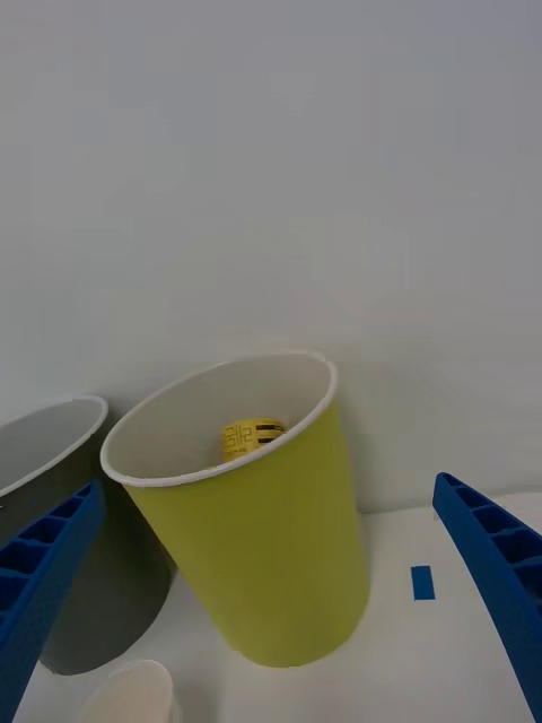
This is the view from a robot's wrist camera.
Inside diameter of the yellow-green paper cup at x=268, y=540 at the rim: 0.19m
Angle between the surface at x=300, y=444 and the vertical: 12°
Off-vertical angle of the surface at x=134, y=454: 17°
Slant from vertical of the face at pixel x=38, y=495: 18°
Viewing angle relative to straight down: 70°
